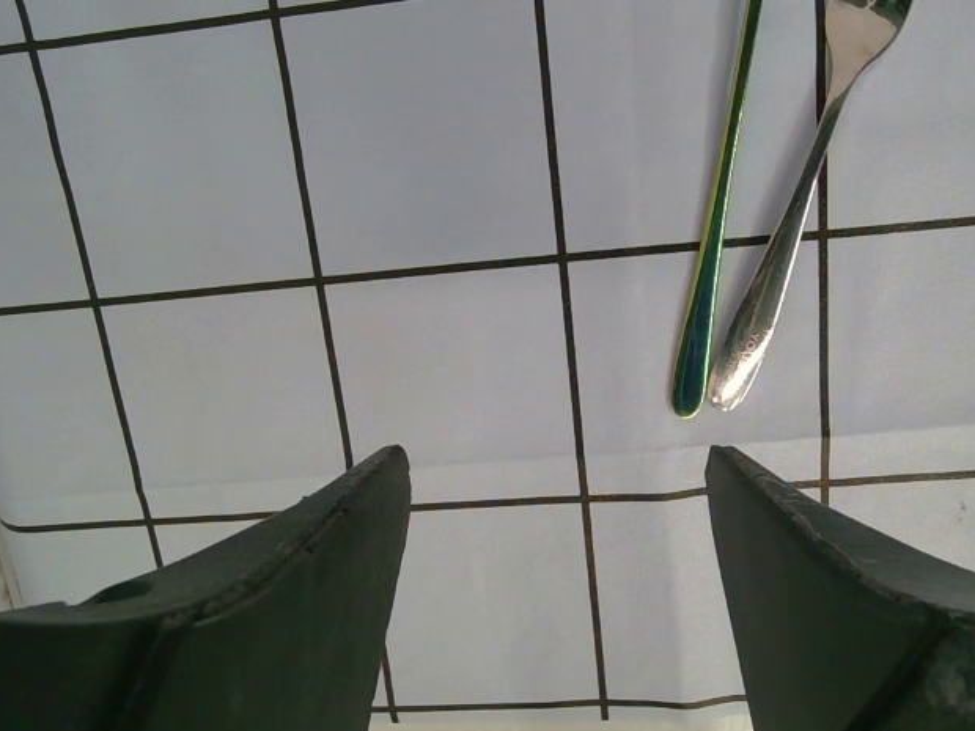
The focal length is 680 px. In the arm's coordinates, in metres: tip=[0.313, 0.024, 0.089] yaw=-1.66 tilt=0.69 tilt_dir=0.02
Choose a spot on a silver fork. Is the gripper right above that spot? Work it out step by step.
Silver fork: pixel (798, 206)
Spot straight below the gripper: (581, 386)
Offset right in the picture ~ 0.067 m
Offset up in the picture ~ 0.058 m
Picture right, in the arm's axes = (cos(yaw), sin(yaw)) = (cos(-1.66), sin(-1.66)) = (-0.089, -0.996)
Picture up, in the arm's axes = (-sin(yaw), cos(yaw)) = (0.996, -0.089)
Move = offset right * picture right + offset up * picture up = 0.067 * (-0.089, -0.996) + 0.058 * (0.996, -0.089) = (0.052, -0.072) m
Target = tip + move = (0.313, 0.024) + (0.052, -0.072) = (0.365, -0.048) m
Length of the move = sqrt(0.052**2 + (-0.072)**2) = 0.089 m
Lined up (within 0.02 m)? 0.089 >= 0.02, so no
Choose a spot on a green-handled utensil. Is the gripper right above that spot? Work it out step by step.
Green-handled utensil: pixel (717, 236)
Spot straight below the gripper: (581, 386)
Offset right in the picture ~ 0.043 m
Offset up in the picture ~ 0.049 m
Picture right, in the arm's axes = (cos(yaw), sin(yaw)) = (cos(-1.66), sin(-1.66)) = (-0.089, -0.996)
Picture up, in the arm's axes = (-sin(yaw), cos(yaw)) = (0.996, -0.089)
Move = offset right * picture right + offset up * picture up = 0.043 * (-0.089, -0.996) + 0.049 * (0.996, -0.089) = (0.045, -0.047) m
Target = tip + move = (0.313, 0.024) + (0.045, -0.047) = (0.358, -0.023) m
Length of the move = sqrt(0.045**2 + (-0.047)**2) = 0.065 m
Lined up (within 0.02 m)? 0.065 >= 0.02, so no
